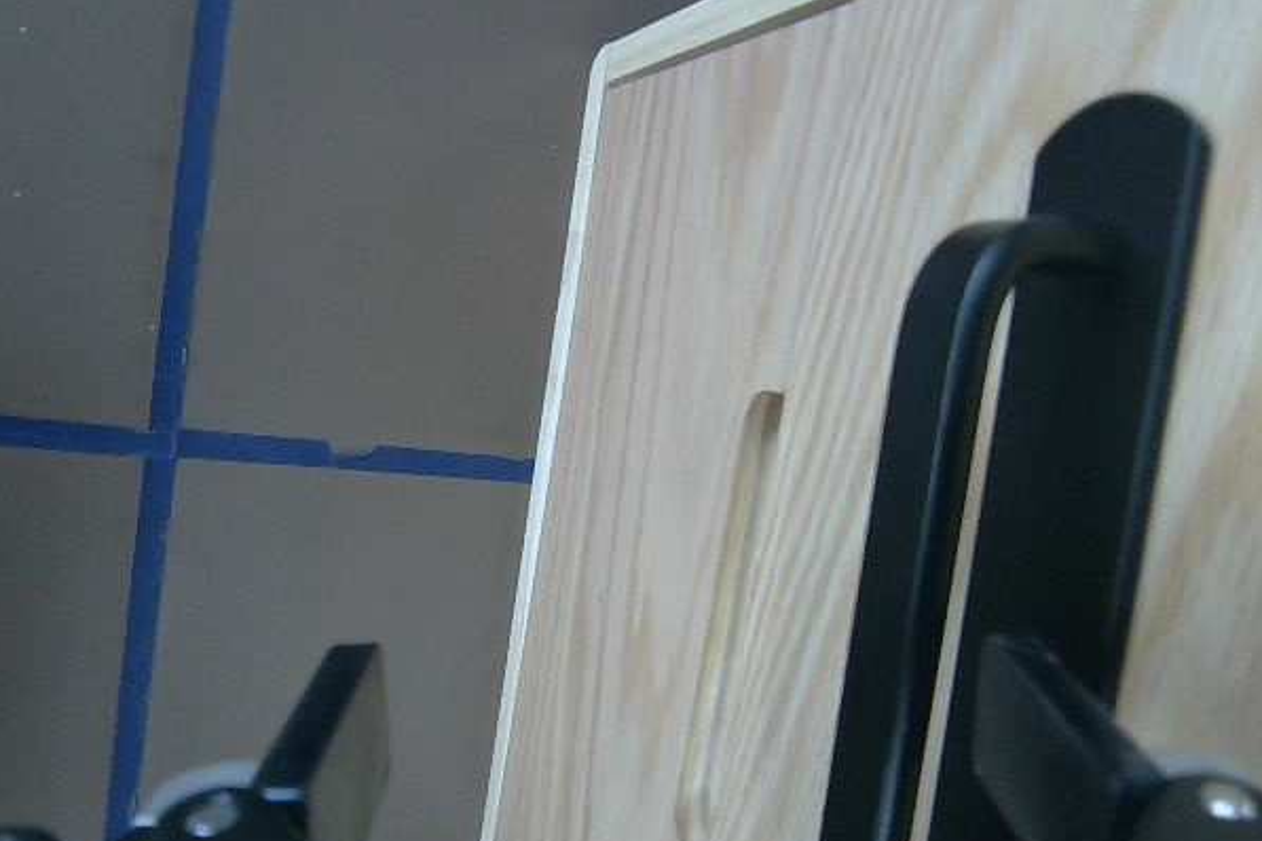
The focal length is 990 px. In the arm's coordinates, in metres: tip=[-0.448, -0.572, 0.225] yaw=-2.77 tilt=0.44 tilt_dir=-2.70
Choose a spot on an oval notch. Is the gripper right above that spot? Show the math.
Oval notch: pixel (730, 624)
Going straight down, the gripper lands at: (396, 443)
Offset right in the picture ≈ 0.051 m
Offset up in the picture ≈ -0.025 m
Picture right, in the arm's axes = (cos(yaw), sin(yaw)) = (cos(-2.77), sin(-2.77)) = (-0.932, -0.363)
Picture up, in the arm's axes = (-sin(yaw), cos(yaw)) = (0.363, -0.932)
Move = offset right · picture right + offset up · picture up = 0.051 · (-0.932, -0.363) + (-0.025) · (0.363, -0.932) = (-0.057, 0.005) m
New position = tip + move = (-0.448, -0.572) + (-0.057, 0.005) = (-0.505, -0.567) m
Length of the move = √((-0.057)² + 0.005²) = 0.057 m
Lined up (within 0.02 m)? 0.057 ≥ 0.02, so no
